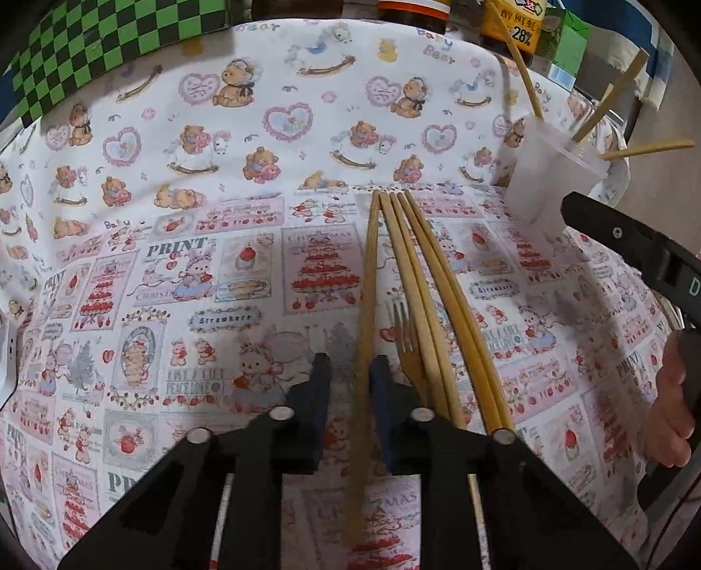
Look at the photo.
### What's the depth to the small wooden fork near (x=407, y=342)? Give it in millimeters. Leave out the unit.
143

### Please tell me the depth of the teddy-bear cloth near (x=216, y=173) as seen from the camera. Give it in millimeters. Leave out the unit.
188

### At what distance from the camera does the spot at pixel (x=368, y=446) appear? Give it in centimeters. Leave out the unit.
10.8

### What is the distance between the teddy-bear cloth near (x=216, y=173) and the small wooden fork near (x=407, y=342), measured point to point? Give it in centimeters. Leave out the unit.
18.9

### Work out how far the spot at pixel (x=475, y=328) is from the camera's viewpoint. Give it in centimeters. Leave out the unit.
14.3

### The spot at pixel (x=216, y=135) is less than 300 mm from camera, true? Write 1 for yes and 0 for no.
1

